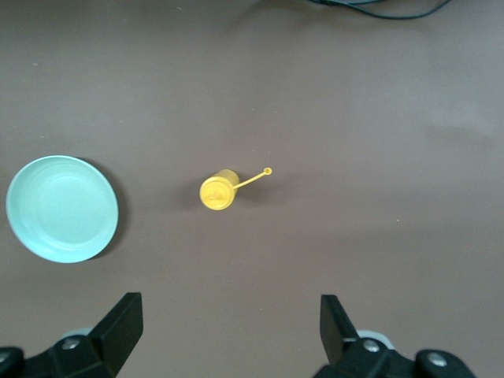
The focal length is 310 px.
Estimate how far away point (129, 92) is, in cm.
54.1
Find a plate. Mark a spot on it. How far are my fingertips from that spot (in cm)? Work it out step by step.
Where the fingertips would meet: at (233, 301), depth ≈ 16.4 cm
Plate: at (61, 201), depth ≈ 56.2 cm
Forward = object depth - fingertip depth = 56.2 - 16.4 = 39.8 cm
Right of the fingertips ≈ -34.6 cm
Down from the fingertips ≈ -4.0 cm
Total distance = √(forward² + right² + down²) = √(39.8² + (-34.6)² + (-4.0)²) = 52.9 cm
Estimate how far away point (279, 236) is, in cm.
57.7
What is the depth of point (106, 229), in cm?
56.1
